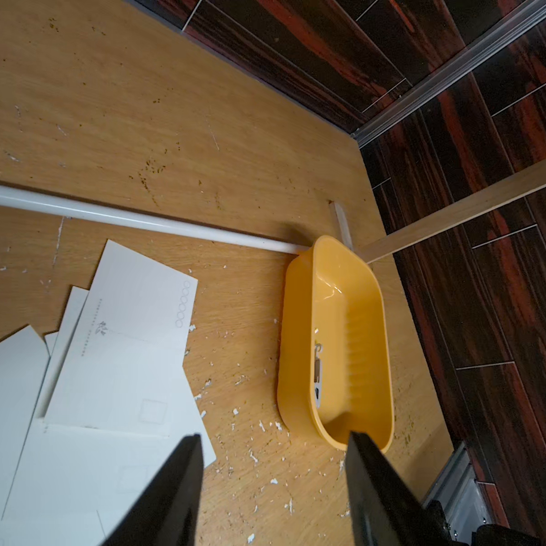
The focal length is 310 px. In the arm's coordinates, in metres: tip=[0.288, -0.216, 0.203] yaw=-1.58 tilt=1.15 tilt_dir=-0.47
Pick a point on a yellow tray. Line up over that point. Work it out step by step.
Yellow tray: pixel (333, 338)
Spot straight below the gripper: (82, 451)
Error right in the image ≈ 0.300 m
Error up in the image ≈ 0.137 m
Image right, in the arm's axes = (cos(yaw), sin(yaw)) = (cos(-1.58), sin(-1.58)) = (-0.009, -1.000)
Image up, in the arm's axes = (-sin(yaw), cos(yaw)) = (1.000, -0.009)
Move = error right · image right + error up · image up = 0.300 · (-0.009, -1.000) + 0.137 · (1.000, -0.009) = (0.134, -0.301) m
New position = tip + move = (0.288, -0.216) + (0.134, -0.301) = (0.422, -0.517) m
Length of the move = √(0.134² + (-0.301)²) = 0.329 m
Lined up to begin with (within 0.02 m)? 0.329 ≥ 0.02, so no
